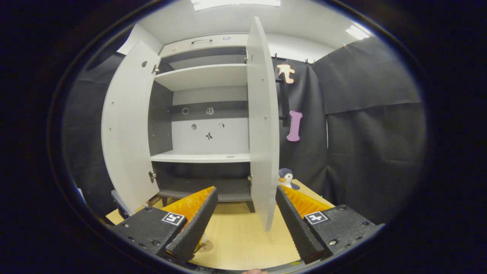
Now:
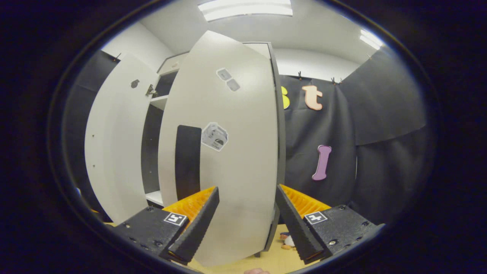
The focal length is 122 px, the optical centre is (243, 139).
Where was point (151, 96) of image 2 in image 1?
[155, 73]
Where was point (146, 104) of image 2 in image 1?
[151, 80]
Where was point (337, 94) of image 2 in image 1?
[309, 72]
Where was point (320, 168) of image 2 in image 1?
[293, 130]
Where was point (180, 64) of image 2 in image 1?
[179, 48]
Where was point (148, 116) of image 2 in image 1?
[153, 89]
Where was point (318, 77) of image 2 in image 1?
[292, 58]
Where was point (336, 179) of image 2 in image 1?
[309, 143]
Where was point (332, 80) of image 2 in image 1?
[306, 60]
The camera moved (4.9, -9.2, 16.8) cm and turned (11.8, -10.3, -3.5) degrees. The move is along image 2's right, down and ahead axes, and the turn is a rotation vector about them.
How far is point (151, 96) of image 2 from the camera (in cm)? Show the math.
Same point in image 1: (155, 73)
Lens distortion: too large to triangulate
Depth by eye ≈ 36.7 cm
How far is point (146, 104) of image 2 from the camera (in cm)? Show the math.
Same point in image 1: (151, 80)
Lens distortion: too large to triangulate
Depth by eye ≈ 34.9 cm
